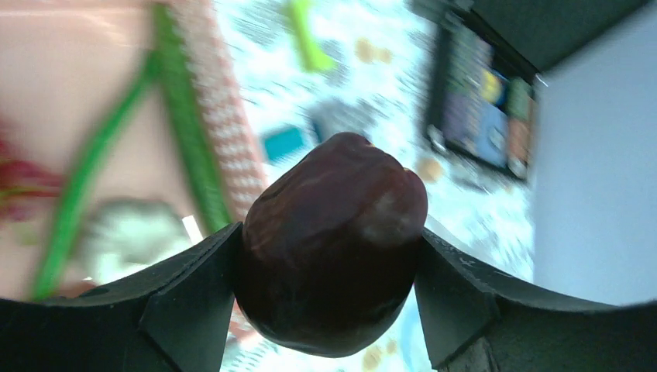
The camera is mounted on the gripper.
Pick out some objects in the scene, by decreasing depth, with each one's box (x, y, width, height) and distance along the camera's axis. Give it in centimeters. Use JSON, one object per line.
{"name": "black box", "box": [414, 0, 235, 180], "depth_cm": 57.8}
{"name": "green plastic tool", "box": [287, 0, 48, 73], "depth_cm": 36.1}
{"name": "teal eraser", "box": [262, 126, 43, 37], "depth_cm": 34.9}
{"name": "green plastic tool", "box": [153, 4, 78, 229], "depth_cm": 27.3}
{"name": "white garlic bulb", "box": [77, 198, 115, 87], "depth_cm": 25.3}
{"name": "pink tray", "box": [0, 0, 265, 299], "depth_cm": 25.1}
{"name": "red vegetable", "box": [0, 140, 62, 81], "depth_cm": 21.5}

